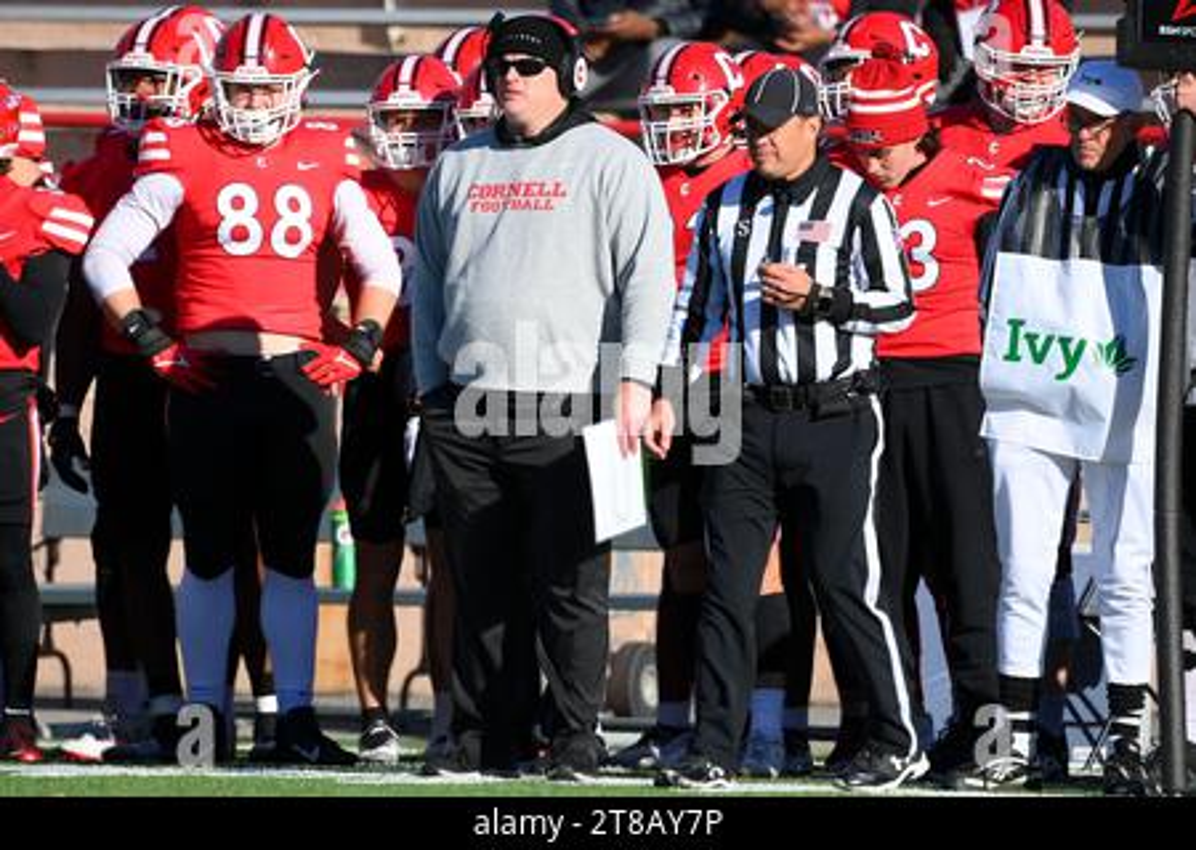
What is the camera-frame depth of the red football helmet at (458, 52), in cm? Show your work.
Edges: (447, 65), (486, 27)
Real span across the line of sight ≈ 17.1 cm
Apparent span = √((486 − 447)² + (65 − 27)²) = 54 px
Focal length ≈ 6680 px
Distance from the camera = focal length × real span ÷ apparent span = 6680 × 17.1 ÷ 54 = 2115.3 cm
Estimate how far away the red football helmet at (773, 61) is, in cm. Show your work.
Edges: (739, 70), (817, 69)
Real span across the line of sight ≈ 23.9 cm
Apparent span = √((817 − 739)² + (70 − 69)²) = 78 px
Distance from the camera = focal length × real span ÷ apparent span = 6680 × 23.9 ÷ 78 = 2046.8 cm
